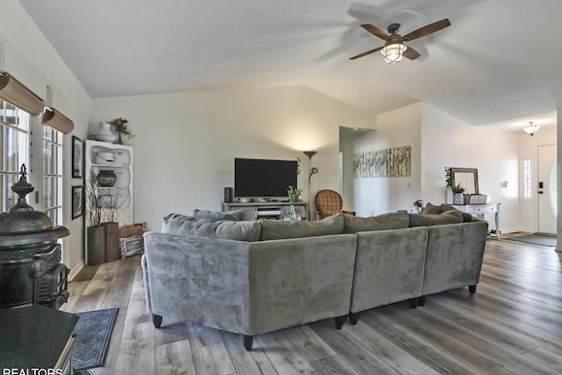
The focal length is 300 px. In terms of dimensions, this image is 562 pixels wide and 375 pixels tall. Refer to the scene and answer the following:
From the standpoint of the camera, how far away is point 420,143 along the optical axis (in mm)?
5779

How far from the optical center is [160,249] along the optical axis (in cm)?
227

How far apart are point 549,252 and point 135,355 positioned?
19.9 feet

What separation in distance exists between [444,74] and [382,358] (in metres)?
4.24

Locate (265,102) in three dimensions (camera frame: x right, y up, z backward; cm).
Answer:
(-30, 167, -593)

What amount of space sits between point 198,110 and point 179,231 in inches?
144

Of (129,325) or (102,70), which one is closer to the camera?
(129,325)

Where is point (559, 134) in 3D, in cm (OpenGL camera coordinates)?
(461, 88, -494)

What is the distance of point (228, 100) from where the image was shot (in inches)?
223

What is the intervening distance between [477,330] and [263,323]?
1.66 m

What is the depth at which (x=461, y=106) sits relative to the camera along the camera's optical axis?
5.51 m

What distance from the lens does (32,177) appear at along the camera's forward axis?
2.64 metres

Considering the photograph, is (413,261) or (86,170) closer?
(413,261)

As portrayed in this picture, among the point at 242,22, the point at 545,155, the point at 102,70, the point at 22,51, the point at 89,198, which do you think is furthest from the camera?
the point at 545,155

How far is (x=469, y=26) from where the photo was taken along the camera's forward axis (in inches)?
134

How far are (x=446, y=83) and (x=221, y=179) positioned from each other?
163 inches

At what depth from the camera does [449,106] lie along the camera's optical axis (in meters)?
5.63

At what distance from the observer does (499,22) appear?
3.24m

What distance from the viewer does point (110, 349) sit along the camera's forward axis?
2097 mm

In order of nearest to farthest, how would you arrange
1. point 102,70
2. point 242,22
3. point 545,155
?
point 242,22, point 102,70, point 545,155

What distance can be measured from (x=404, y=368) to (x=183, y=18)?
3.20 metres

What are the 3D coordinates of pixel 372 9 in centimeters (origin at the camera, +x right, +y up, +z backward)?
(93, 182, -307)

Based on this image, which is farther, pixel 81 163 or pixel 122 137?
pixel 122 137
